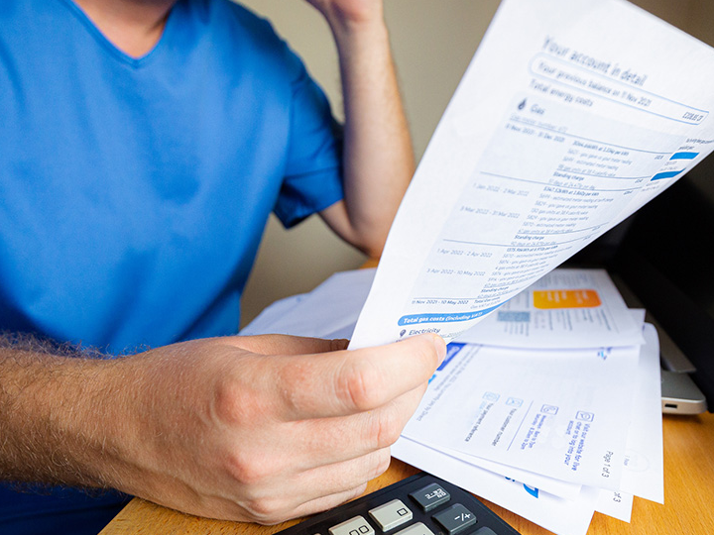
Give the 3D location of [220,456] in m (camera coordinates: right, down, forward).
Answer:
(-0.07, 0.10, 0.28)

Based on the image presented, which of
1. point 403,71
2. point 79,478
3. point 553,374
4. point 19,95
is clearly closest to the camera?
point 79,478

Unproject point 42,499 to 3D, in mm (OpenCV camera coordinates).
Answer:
(-306, 229, 525)

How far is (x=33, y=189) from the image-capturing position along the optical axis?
575 mm

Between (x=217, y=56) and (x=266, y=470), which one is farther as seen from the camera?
(x=217, y=56)

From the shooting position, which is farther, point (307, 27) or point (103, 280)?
point (307, 27)

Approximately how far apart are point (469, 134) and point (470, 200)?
0.03 meters

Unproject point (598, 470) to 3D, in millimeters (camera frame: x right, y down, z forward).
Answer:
(151, 127, 303)

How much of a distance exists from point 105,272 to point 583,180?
1.81ft

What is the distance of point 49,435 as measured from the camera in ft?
1.09

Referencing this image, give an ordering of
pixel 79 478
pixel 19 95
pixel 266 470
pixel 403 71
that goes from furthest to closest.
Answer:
pixel 403 71 > pixel 19 95 > pixel 79 478 > pixel 266 470

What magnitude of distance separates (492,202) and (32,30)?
591mm

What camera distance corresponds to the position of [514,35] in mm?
199

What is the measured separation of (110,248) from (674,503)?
611mm

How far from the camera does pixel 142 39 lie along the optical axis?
706mm

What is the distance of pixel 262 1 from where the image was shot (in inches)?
50.4

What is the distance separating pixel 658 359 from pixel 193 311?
0.57 metres

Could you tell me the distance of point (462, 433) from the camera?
1.14 ft

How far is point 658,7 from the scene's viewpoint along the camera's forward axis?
3.39 ft

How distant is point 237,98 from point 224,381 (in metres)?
0.58

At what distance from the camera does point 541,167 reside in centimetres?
25

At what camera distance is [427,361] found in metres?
0.27

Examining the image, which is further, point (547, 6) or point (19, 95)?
point (19, 95)
